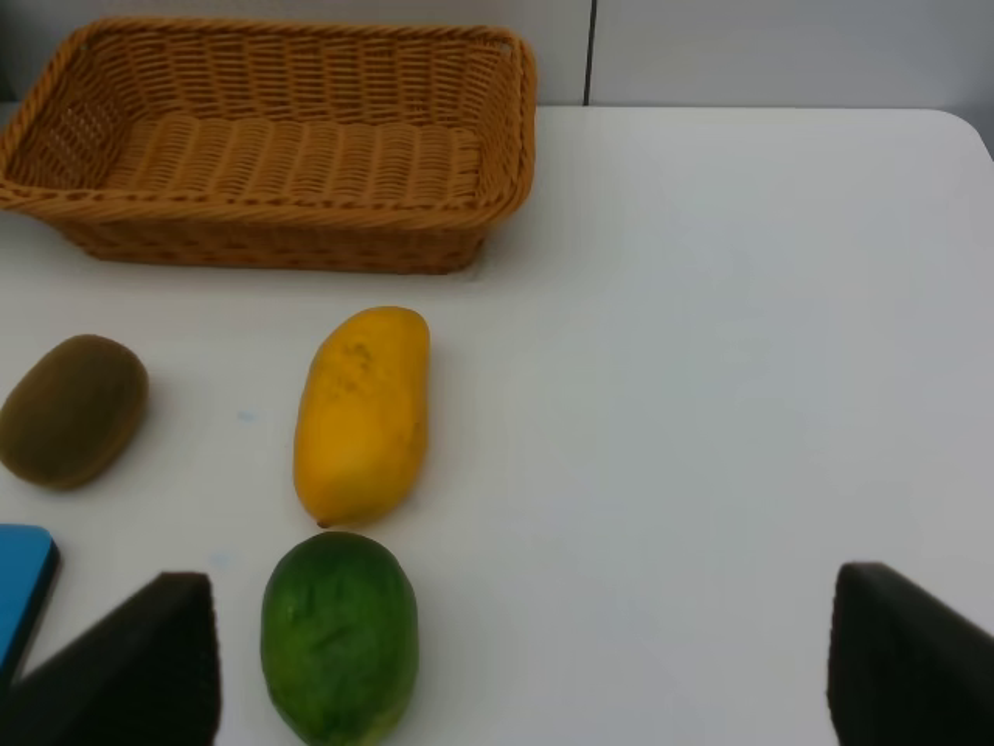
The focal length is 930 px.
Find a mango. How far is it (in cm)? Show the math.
Location: (364, 411)
Endpoints: (299, 415), (428, 417)
Span in pixels = √((428 − 299)² + (417 − 415)²) = 129 px
Real span ≈ 5.8 cm
Distance = focal length × real span ÷ span in pixels = 930 × 5.8 ÷ 129 = 41.8 cm
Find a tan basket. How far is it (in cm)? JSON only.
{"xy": [271, 146], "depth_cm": 60.1}
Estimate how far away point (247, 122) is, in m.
0.617
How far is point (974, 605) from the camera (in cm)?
40.2
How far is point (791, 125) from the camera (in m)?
0.620
